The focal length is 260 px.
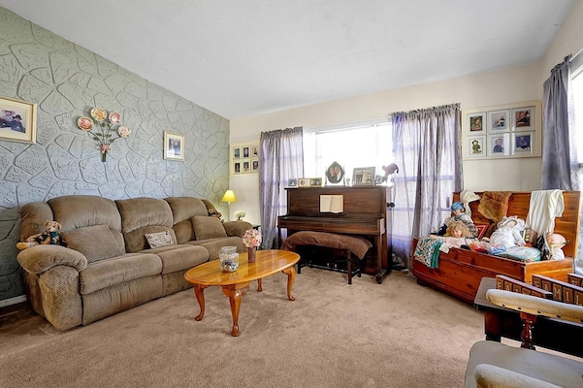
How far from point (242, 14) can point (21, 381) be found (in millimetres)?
3211

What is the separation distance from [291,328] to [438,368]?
1037mm

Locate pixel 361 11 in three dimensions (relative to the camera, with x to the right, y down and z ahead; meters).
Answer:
(0.63, -1.66, 2.33)

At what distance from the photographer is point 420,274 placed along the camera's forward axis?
3.02 metres

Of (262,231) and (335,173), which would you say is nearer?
(335,173)

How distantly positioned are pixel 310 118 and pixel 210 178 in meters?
2.18

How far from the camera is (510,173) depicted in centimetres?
308

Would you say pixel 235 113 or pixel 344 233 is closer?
pixel 344 233

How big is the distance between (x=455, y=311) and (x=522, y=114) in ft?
7.96

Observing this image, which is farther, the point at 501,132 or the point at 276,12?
the point at 501,132

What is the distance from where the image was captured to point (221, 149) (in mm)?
5132

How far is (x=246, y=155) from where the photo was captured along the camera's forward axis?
5059mm

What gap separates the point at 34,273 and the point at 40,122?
6.09 ft

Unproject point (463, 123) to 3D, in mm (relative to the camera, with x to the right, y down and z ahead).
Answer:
(2198, -902, 3290)

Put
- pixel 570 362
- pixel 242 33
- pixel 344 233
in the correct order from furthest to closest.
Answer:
pixel 344 233
pixel 242 33
pixel 570 362

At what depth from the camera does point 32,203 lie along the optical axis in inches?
105

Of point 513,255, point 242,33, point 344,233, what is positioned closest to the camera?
point 513,255

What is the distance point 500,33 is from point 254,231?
3075mm

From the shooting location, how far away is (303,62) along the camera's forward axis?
3.18 m

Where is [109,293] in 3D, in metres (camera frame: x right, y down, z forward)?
(-1.64, 0.89, 2.32)

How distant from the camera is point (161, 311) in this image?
243 cm

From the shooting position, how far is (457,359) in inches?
65.6

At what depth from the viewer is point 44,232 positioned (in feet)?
8.29
